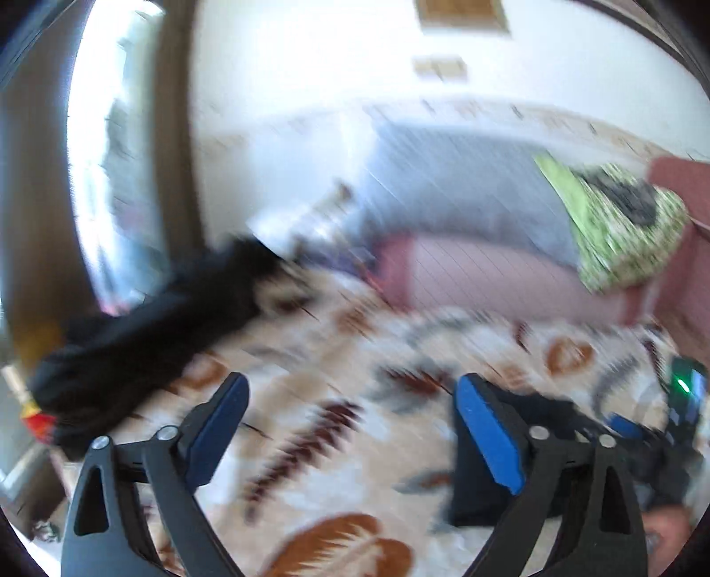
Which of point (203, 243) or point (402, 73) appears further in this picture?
point (203, 243)

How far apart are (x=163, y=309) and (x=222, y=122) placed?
99.2 centimetres

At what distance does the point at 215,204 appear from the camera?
1.12m

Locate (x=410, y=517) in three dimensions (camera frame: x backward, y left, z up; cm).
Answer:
(-22.3, -6.2, -23.9)

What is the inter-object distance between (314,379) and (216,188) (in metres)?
1.10

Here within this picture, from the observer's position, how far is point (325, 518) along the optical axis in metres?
0.23

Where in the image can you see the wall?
[311,58]

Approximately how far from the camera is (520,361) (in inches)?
16.83

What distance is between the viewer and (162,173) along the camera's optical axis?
0.82 metres

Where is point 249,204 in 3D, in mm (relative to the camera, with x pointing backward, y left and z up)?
(-1081, 455, 407)

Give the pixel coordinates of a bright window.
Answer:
(120,147)

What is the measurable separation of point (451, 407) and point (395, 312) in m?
0.31

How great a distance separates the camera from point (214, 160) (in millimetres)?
1036

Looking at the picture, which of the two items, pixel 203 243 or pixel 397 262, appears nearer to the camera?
pixel 397 262

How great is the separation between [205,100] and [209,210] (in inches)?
22.35

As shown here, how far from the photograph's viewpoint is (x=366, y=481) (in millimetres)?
271

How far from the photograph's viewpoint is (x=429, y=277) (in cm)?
64.0

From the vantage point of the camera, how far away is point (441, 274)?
62.8 centimetres

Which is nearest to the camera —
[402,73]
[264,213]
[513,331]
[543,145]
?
[513,331]
